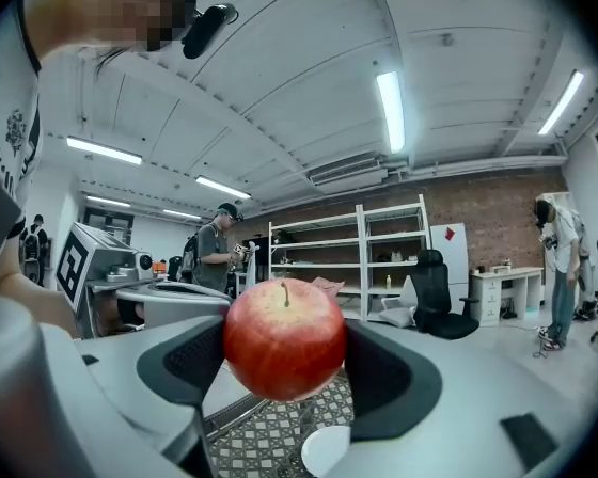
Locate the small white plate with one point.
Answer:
[328, 452]

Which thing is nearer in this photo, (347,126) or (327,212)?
(347,126)

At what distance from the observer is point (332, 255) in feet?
9.606

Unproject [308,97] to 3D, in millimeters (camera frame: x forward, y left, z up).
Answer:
(1300, -109, 1394)

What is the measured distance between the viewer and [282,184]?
3.033 metres

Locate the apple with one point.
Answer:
[285, 338]

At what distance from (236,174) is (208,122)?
3.971 feet

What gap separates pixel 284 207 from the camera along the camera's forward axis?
369.6 centimetres

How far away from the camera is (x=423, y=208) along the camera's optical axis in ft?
6.031

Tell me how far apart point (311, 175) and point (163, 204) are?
3739 mm

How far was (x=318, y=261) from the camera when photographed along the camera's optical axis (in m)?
3.048

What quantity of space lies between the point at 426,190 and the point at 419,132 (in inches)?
38.93

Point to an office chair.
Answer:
[439, 297]

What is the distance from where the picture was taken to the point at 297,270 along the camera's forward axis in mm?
3181

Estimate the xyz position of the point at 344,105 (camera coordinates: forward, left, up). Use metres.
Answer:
(1.384, -0.492, 1.393)

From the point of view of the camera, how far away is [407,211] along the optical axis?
2132mm

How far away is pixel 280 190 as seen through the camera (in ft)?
10.847

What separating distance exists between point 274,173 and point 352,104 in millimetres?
1684

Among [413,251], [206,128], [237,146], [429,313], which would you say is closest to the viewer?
[429,313]

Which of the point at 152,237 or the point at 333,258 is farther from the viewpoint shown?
the point at 152,237
